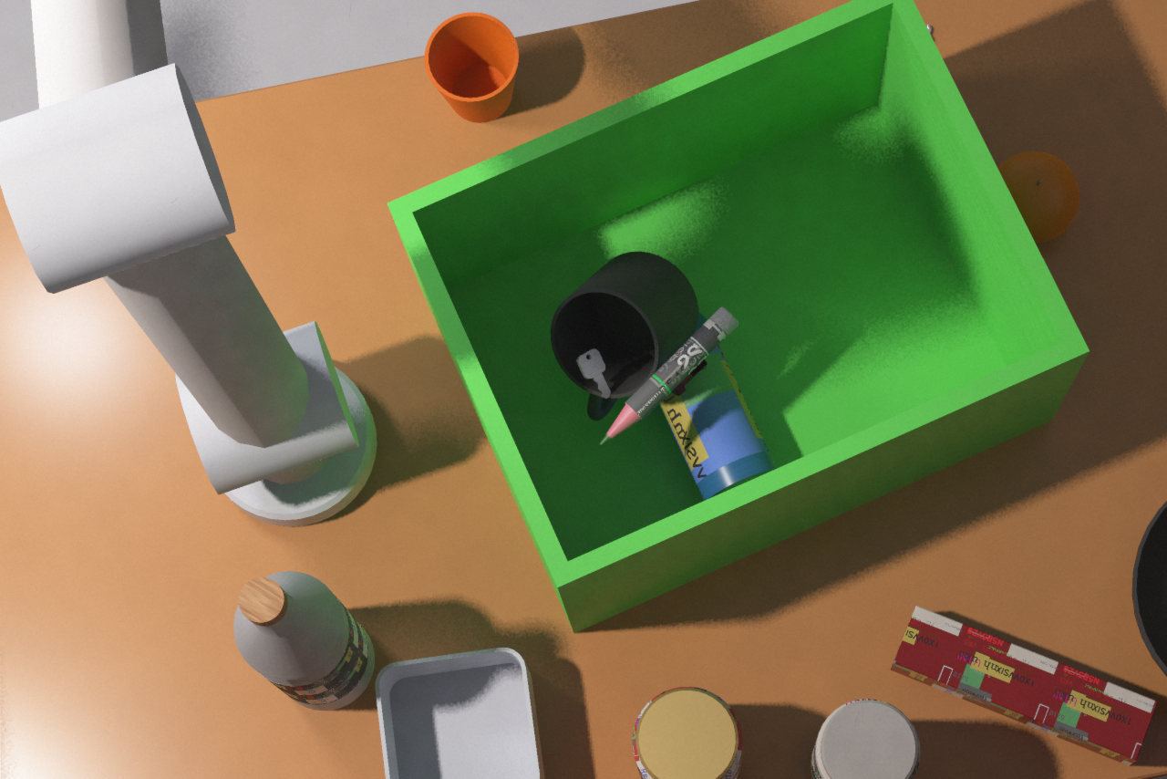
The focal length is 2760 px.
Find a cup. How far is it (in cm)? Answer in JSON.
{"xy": [473, 65], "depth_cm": 219.4}
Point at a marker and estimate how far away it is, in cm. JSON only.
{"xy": [674, 371], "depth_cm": 198.1}
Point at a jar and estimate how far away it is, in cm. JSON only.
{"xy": [687, 737], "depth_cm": 194.1}
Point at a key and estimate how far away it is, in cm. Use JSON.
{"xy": [593, 369], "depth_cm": 200.9}
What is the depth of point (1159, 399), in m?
2.11
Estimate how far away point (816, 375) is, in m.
2.12
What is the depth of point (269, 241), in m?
2.17
